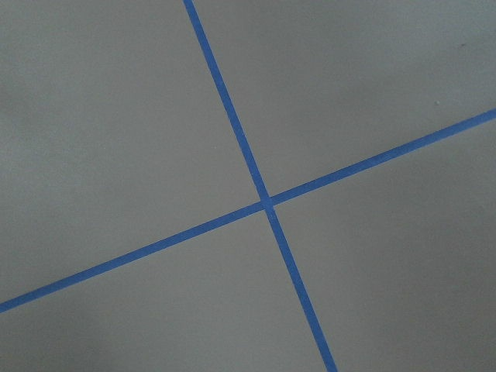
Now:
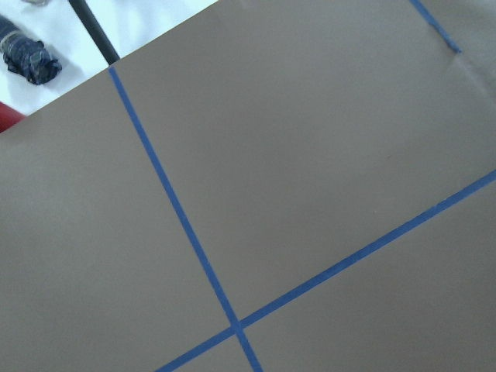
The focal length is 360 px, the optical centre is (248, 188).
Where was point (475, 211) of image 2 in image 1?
out of view
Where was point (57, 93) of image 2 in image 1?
out of view
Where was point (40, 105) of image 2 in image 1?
out of view
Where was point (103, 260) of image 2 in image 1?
[127, 116]
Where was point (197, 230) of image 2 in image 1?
[235, 96]
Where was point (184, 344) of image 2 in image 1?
[207, 213]
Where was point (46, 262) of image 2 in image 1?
[62, 110]
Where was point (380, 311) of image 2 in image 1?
[424, 206]
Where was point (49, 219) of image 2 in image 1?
[70, 64]
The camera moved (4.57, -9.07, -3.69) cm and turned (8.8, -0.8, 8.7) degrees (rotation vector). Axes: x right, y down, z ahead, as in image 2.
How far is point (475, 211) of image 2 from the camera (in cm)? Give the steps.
Same point in image 1: out of view, so can't triangulate
Estimated depth: about 41.3 cm
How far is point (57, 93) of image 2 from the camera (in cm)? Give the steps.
Same point in image 1: out of view, so can't triangulate
Estimated depth: about 63.7 cm
